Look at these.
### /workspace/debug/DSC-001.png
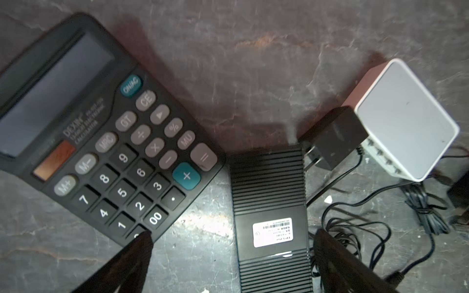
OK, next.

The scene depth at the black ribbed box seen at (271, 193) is 0.144 m.
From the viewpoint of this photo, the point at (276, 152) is 0.142 m away.
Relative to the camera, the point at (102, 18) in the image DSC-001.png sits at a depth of 0.146 m.
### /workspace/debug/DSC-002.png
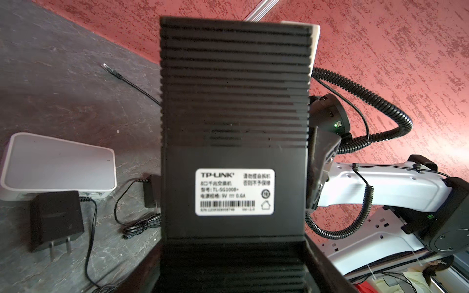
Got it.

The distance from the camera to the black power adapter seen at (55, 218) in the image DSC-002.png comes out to 0.175 m.
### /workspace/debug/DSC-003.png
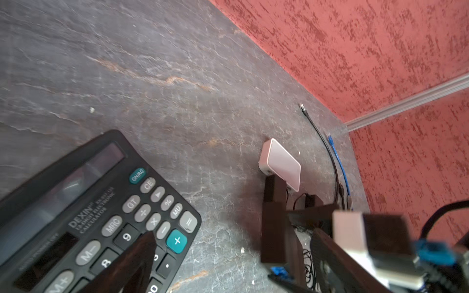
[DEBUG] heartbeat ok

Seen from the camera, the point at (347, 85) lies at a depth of 0.632 m.
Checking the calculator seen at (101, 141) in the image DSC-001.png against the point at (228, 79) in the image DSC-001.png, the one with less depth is the calculator seen at (101, 141) in the image DSC-001.png.
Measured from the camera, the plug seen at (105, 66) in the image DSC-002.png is 0.381 m away.
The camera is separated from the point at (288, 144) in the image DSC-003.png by 0.424 m.
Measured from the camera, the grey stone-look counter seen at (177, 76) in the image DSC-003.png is 0.275 m away.
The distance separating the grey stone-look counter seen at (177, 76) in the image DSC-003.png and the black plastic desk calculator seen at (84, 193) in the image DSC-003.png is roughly 0.203 m.
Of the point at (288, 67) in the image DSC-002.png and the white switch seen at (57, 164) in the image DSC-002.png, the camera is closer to the point at (288, 67) in the image DSC-002.png.
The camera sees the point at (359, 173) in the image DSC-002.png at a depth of 0.257 m.
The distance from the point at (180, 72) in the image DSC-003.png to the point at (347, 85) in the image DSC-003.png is 0.640 m.
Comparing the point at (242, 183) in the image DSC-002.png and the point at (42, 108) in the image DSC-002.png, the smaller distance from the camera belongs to the point at (242, 183) in the image DSC-002.png.
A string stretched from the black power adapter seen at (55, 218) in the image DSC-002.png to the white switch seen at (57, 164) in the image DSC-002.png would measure 0.063 m.
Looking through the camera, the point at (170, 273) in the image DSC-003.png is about 0.171 m away.
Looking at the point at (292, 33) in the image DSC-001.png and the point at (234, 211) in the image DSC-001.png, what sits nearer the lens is the point at (234, 211) in the image DSC-001.png.
